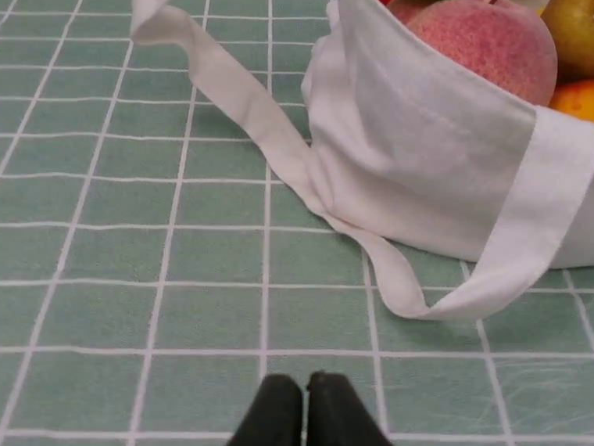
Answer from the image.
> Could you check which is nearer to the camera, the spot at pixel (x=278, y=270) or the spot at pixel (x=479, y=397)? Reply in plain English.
The closer one is the spot at pixel (x=479, y=397).
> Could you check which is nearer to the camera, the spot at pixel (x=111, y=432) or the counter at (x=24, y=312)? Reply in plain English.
The closer one is the spot at pixel (x=111, y=432).
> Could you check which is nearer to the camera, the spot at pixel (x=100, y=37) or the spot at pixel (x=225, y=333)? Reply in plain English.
The closer one is the spot at pixel (x=225, y=333).
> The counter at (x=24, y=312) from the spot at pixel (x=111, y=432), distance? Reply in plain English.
About 7.4 cm, straight-line.
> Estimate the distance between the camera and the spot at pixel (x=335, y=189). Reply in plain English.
33.7 cm, roughly.
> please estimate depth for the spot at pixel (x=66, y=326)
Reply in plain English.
Roughly 29.4 cm from the viewpoint.
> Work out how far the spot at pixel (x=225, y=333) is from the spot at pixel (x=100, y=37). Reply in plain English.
Straight line: 27.5 cm.
